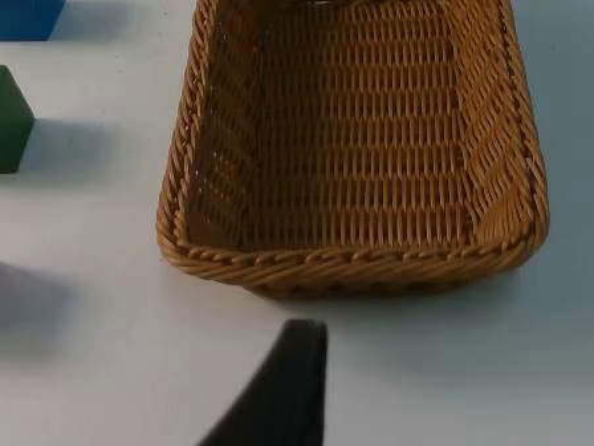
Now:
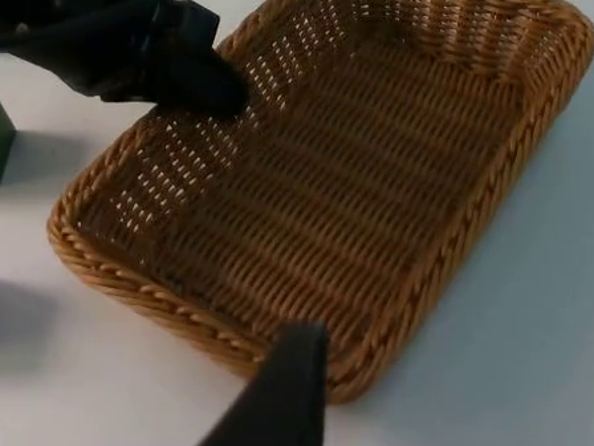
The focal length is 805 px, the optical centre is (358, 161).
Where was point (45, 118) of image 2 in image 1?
[64, 107]
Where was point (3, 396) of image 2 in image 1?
[15, 379]
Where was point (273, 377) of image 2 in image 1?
on the gripper
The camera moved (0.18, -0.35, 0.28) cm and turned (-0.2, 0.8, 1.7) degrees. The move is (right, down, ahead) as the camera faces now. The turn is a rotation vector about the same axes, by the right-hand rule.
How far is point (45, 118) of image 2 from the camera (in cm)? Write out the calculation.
Match in image 1: (64, 107)
Lens distortion: small
With the camera's turn undone = (64, 107) rotated by (0.2, -0.8, -1.7) degrees = (50, 113)
Disparity in x = 50 − 45 = 5 px, too small to triangulate
Depth ≈ 55.5 cm
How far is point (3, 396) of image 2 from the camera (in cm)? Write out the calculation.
Match in image 1: (15, 379)
Lens distortion: small
With the camera's turn undone = (15, 379) rotated by (0.2, -0.8, -1.7) degrees = (9, 388)
Disparity in y = 388 − 396 = -8 px, too small to triangulate
Depth ≈ 42.3 cm
